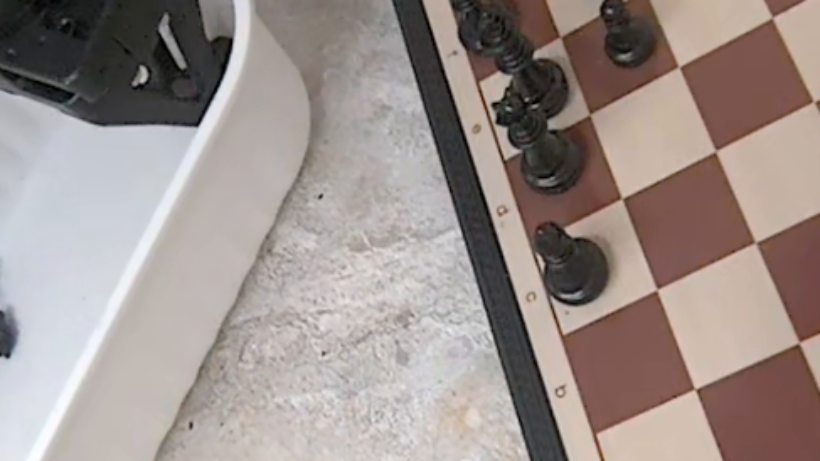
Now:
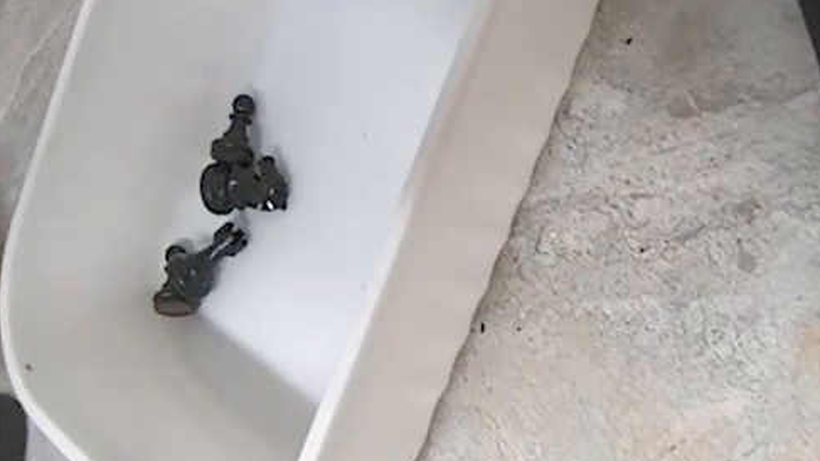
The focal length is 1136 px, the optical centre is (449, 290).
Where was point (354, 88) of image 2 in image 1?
[76, 252]
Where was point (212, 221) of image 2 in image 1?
out of view
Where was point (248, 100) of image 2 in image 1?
out of view
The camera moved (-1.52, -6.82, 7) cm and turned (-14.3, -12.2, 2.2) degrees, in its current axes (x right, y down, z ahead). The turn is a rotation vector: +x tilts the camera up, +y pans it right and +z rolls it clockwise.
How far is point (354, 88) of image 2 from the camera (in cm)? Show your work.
In image 1: (76, 252)
Lens distortion: small, but non-square pixels can throw off triangulation
Depth by eye ≈ 39.2 cm
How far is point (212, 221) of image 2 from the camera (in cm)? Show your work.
In image 1: out of view, so can't triangulate
Depth by eye ≈ 42.8 cm
